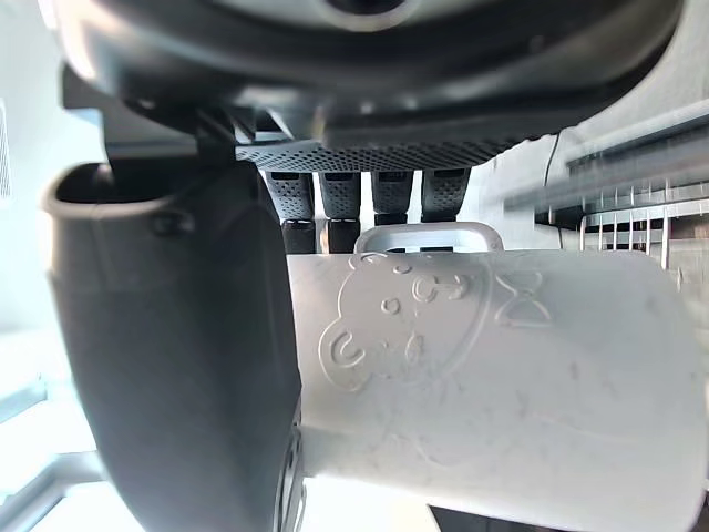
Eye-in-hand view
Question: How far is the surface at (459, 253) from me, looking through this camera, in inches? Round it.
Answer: 4

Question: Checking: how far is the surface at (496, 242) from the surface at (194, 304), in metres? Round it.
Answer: 0.11

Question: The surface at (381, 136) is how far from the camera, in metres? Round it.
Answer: 0.06

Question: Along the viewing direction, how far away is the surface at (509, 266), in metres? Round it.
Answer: 0.09

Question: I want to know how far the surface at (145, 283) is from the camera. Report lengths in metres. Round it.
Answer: 0.04

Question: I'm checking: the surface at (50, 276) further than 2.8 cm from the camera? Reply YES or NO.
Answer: YES.

